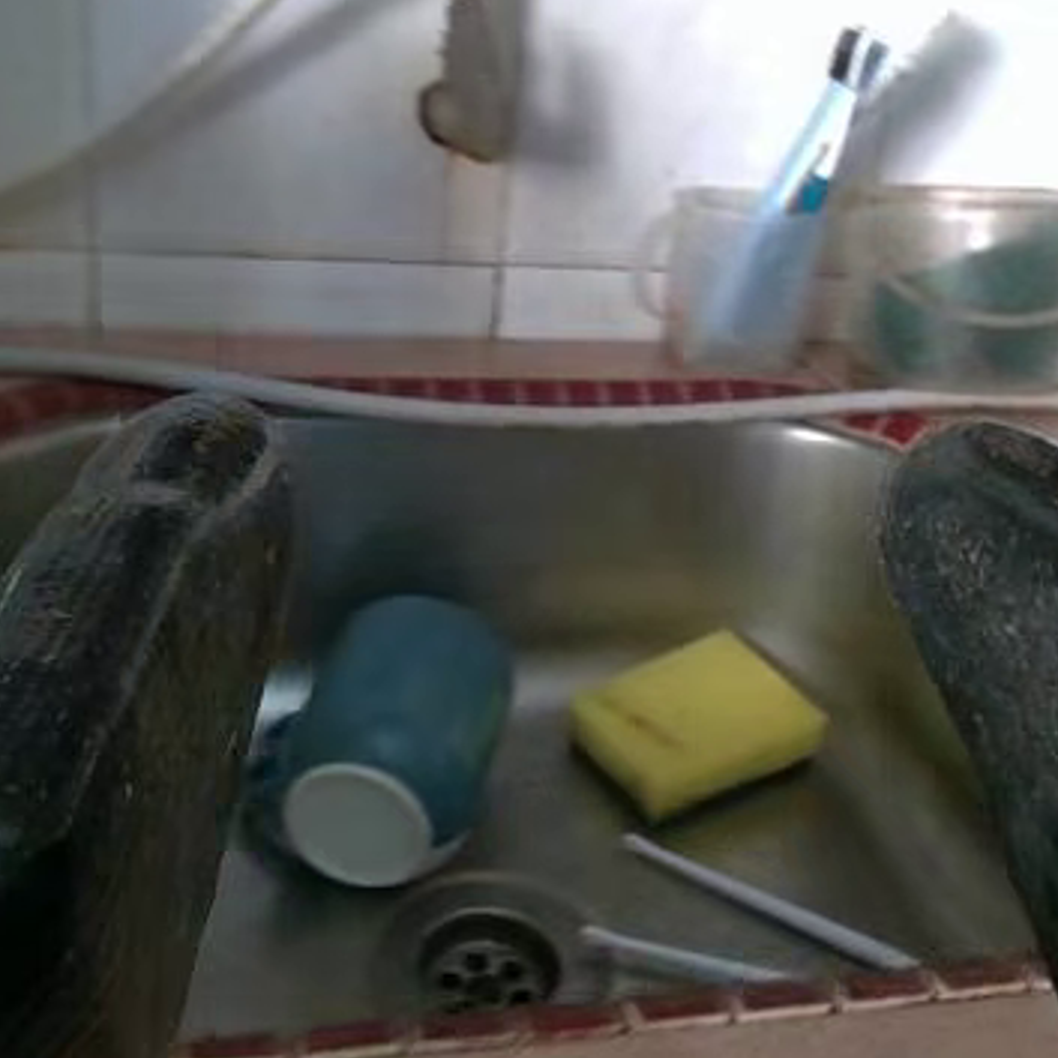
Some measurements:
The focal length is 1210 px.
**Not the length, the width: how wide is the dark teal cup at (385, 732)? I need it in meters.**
Around 0.076 meters

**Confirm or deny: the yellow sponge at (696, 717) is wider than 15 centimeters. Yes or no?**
No

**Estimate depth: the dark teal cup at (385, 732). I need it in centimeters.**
Around 42.8 centimeters

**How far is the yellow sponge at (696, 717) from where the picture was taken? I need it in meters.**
Around 0.514 meters

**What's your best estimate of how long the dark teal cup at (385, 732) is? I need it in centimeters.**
Around 11.5 centimeters

